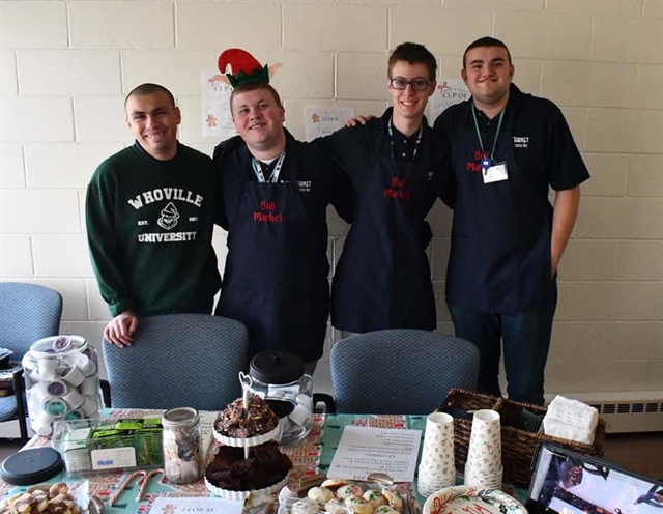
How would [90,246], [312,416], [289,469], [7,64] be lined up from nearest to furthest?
[289,469] < [312,416] < [90,246] < [7,64]

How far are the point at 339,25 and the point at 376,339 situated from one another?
1.37 meters

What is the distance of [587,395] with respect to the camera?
2885 millimetres

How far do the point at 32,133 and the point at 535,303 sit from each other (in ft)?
7.00

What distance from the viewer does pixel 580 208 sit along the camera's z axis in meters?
2.68

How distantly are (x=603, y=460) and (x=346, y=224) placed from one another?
1.69 meters

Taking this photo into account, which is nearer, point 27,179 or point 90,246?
point 90,246

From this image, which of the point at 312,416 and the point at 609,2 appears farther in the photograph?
the point at 609,2

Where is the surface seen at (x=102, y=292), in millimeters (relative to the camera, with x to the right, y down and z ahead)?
(-797, 124, 2076)

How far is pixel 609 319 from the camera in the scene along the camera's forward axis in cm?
283

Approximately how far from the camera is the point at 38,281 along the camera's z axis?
8.64 ft

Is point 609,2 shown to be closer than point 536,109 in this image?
No

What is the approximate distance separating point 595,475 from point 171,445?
0.81 metres

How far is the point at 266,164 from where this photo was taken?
2.13m

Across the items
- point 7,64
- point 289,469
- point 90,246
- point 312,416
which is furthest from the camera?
point 7,64

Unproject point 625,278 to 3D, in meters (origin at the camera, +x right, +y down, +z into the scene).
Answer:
(1.37, 0.10, 2.79)

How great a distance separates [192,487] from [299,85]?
175cm

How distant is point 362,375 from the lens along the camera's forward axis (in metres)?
1.80

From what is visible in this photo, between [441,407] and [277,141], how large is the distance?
3.79ft

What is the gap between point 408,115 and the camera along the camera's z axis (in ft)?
6.91

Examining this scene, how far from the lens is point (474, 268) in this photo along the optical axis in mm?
2229

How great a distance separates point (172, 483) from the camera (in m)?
1.25

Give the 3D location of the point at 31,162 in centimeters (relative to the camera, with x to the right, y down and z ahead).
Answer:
(-127, -40, 253)
